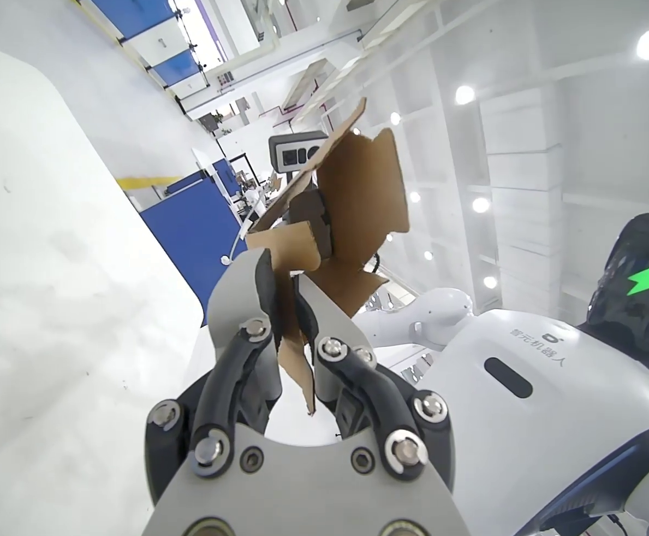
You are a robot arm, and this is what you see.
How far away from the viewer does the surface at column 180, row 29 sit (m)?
3.738 meters
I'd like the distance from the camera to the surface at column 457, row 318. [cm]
55.7 centimeters
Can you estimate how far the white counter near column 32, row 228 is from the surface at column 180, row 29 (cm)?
531.6 centimeters
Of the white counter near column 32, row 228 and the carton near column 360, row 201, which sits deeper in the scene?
The white counter
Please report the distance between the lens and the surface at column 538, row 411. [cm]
30.5 centimeters
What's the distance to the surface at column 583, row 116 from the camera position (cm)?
260.1 centimeters
